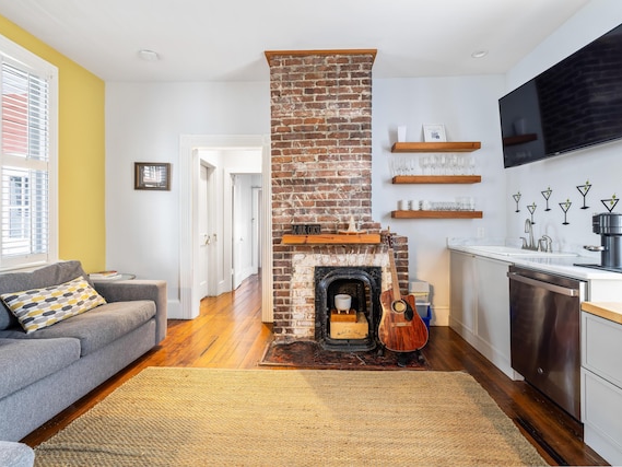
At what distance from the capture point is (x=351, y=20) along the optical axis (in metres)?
2.65

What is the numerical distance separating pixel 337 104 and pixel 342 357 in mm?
2267

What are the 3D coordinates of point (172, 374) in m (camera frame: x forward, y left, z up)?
(2.48, 1.01, -1.03)

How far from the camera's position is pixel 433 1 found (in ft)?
7.91

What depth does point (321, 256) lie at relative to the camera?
10.2ft

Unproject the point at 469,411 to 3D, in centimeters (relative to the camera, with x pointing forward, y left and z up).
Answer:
(198, -93, -105)

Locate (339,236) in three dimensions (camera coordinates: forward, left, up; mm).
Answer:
(2943, -250, -28)

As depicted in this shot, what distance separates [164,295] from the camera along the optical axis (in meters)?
3.09

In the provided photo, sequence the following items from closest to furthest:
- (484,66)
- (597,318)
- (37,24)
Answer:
1. (597,318)
2. (37,24)
3. (484,66)

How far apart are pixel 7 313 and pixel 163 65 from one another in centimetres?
258

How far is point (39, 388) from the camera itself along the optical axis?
1814 millimetres

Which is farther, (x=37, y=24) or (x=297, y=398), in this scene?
(x=37, y=24)

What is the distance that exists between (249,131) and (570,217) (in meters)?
3.13

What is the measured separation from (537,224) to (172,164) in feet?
12.6

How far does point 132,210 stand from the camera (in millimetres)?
3893

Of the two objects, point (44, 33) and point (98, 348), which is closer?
point (98, 348)

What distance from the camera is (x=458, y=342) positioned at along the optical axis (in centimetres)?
315

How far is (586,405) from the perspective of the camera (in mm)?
1734

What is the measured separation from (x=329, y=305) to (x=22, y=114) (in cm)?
306

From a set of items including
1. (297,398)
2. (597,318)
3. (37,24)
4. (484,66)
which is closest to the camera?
(597,318)

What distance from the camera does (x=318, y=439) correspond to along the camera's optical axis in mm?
1741

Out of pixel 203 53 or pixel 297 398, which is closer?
pixel 297 398

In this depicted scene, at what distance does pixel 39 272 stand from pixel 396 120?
354 centimetres
